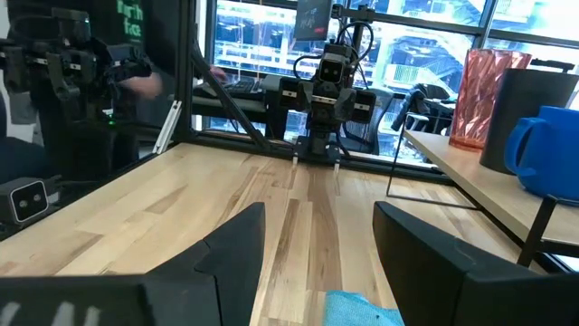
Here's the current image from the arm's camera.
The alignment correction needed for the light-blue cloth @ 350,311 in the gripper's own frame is 4.7 cm to the right and 19.3 cm down.
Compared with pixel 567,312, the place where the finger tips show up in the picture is higher.
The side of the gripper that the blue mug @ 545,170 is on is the right.
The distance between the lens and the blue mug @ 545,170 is 29.7 cm.
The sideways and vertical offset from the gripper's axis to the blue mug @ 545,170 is 24.7 cm to the right and 5.5 cm down.
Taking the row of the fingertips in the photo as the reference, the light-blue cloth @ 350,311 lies below it.
